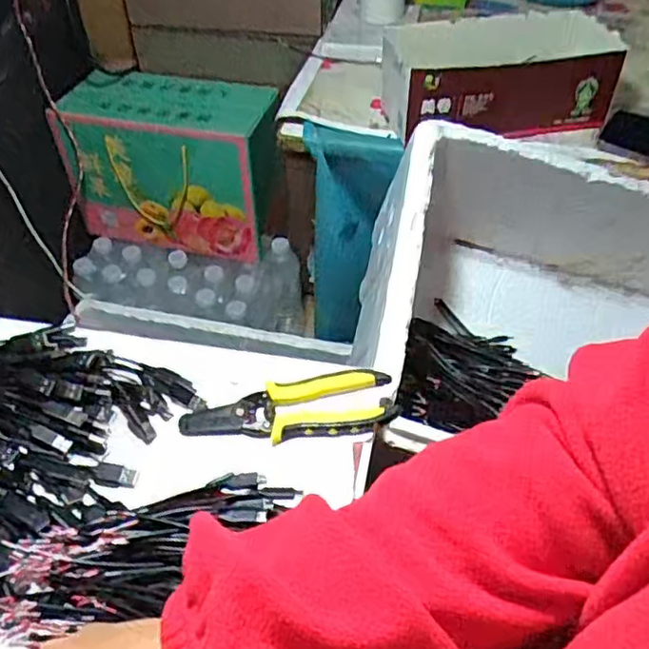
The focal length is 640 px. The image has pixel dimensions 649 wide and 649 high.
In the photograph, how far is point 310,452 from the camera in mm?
496

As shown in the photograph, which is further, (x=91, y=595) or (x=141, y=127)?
(x=141, y=127)

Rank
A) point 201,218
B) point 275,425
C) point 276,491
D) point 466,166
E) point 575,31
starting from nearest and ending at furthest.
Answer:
point 276,491 < point 275,425 < point 466,166 < point 575,31 < point 201,218

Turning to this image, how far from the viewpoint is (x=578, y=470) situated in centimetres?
28.2

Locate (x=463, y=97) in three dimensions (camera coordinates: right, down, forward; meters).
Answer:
(0.154, -0.250, 0.709)

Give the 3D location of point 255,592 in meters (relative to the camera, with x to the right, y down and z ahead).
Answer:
(-0.028, 0.108, 0.259)

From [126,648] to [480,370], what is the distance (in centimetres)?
47.5

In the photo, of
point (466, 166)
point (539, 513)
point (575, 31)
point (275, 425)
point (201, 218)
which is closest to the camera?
point (539, 513)

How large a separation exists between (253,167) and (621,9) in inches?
24.51

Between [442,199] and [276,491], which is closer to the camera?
[276,491]

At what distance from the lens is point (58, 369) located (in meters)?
0.508

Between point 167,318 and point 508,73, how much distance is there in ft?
1.958

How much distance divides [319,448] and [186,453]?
10.2 centimetres

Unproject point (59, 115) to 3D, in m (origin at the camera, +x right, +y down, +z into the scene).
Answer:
(-0.387, -0.305, 0.941)

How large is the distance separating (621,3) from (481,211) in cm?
52.4

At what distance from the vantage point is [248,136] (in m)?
0.962

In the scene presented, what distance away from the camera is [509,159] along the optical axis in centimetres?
65.9

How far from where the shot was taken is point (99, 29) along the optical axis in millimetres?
1053

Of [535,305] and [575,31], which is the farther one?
[535,305]

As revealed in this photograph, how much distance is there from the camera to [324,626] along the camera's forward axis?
10.10 inches

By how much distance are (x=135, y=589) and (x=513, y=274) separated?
62.9 cm

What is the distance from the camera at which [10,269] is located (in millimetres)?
871

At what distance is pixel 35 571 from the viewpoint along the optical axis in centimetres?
38.1
